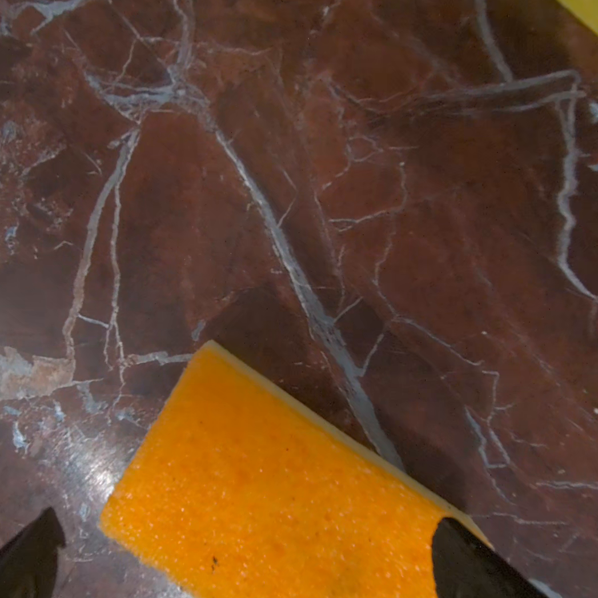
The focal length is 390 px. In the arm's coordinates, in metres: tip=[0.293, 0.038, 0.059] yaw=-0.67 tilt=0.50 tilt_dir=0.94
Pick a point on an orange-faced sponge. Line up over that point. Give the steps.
Orange-faced sponge: at (253, 504)
Spot straight below the gripper: (240, 486)
Error right in the image ≈ 0.005 m
Error up in the image ≈ -0.006 m
Image right, in the arm's axes = (cos(yaw), sin(yaw)) = (cos(-0.67), sin(-0.67)) = (0.784, -0.621)
Image up, in the arm's axes = (-sin(yaw), cos(yaw)) = (0.621, 0.784)
Move = error right · image right + error up · image up = 0.005 · (0.784, -0.621) + (-0.006) · (0.621, 0.784) = (0.000, -0.008) m
Goal = tip + move = (0.293, 0.038) + (0.000, -0.008) = (0.293, 0.030) m
Length of the move = √(0.000² + (-0.008)²) = 0.008 m
Lined up before the move (within 0.02 m)? 0.008 < 0.02, so yes
